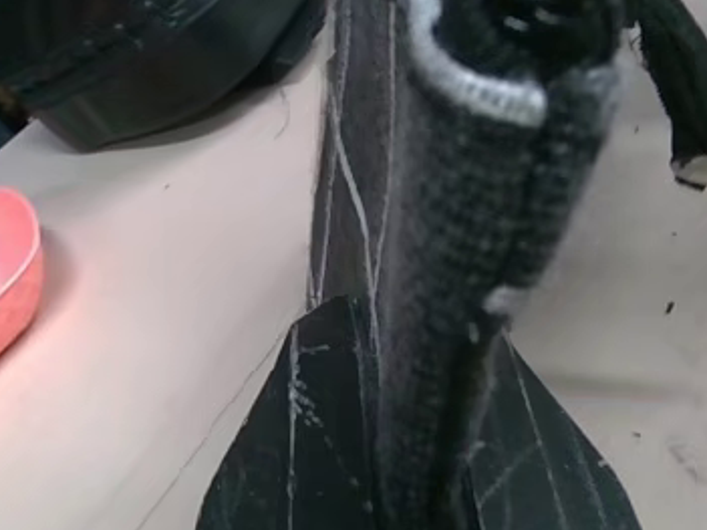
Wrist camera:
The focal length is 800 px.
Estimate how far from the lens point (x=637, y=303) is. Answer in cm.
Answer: 19.4 centimetres
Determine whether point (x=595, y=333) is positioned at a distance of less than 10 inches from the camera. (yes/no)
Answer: Yes
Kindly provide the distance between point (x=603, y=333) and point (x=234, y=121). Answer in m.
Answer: 0.274 metres
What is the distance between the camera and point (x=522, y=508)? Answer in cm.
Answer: 6.1 centimetres
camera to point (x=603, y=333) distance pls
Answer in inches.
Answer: 7.6 inches
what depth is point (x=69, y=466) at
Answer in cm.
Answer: 25.7 centimetres
